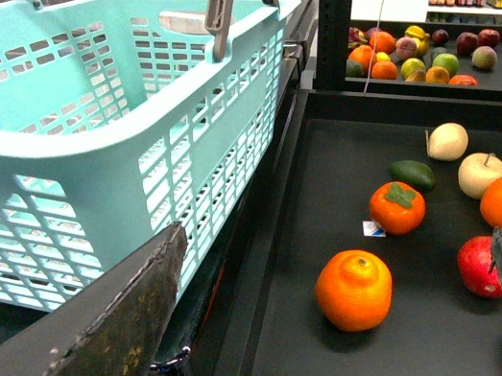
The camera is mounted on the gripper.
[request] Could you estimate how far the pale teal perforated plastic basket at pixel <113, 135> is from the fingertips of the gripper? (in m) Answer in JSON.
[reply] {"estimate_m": 0.132}
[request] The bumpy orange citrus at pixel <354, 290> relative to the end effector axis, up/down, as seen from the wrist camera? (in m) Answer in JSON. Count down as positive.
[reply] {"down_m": 0.283}
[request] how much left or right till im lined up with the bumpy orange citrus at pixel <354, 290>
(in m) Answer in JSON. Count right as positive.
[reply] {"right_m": 0.050}
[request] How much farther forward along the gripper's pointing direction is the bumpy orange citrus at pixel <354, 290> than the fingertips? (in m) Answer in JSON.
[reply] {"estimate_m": 0.227}
